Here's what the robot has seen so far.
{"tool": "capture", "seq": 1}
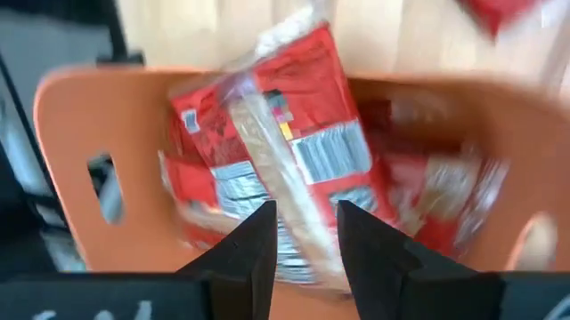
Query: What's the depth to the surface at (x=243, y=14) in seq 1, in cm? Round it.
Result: About 22 centimetres from the camera.
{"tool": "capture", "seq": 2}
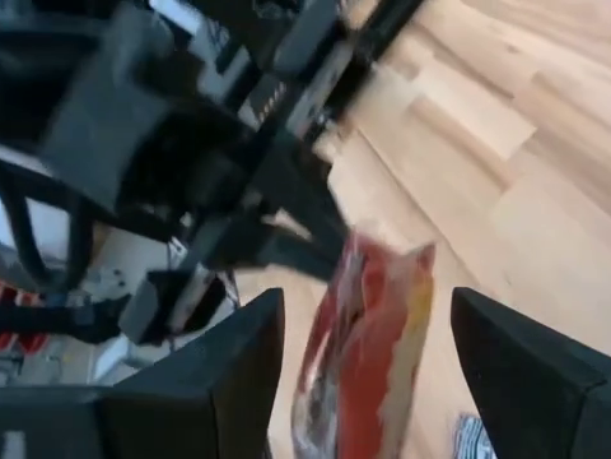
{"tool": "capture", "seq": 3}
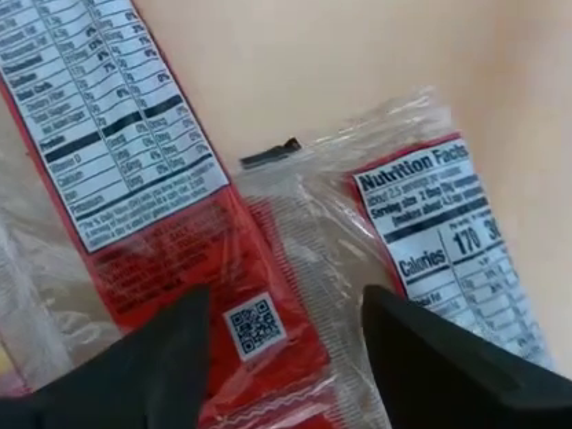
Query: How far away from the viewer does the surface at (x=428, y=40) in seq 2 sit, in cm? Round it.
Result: Estimated at 54 centimetres.
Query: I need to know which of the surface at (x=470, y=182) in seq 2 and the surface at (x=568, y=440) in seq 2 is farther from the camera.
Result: Looks like the surface at (x=470, y=182) in seq 2.
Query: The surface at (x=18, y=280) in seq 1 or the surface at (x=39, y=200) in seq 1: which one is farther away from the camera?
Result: I'd go with the surface at (x=39, y=200) in seq 1.
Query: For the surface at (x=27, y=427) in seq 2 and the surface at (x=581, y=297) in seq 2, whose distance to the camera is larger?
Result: The more distant is the surface at (x=581, y=297) in seq 2.
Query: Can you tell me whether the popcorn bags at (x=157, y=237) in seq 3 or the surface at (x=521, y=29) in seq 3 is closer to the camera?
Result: The popcorn bags at (x=157, y=237) in seq 3 is in front.
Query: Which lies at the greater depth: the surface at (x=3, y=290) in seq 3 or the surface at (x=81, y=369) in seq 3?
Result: The more distant is the surface at (x=3, y=290) in seq 3.
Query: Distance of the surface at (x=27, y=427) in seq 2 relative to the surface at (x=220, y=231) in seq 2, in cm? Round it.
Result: 16 centimetres or so.
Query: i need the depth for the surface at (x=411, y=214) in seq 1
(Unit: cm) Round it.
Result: Around 18 centimetres.
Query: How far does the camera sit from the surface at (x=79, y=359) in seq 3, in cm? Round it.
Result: That's 10 centimetres.
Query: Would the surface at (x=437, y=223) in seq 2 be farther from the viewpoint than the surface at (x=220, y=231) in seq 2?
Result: yes
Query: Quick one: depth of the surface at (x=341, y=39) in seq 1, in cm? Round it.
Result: Depth: 20 centimetres.
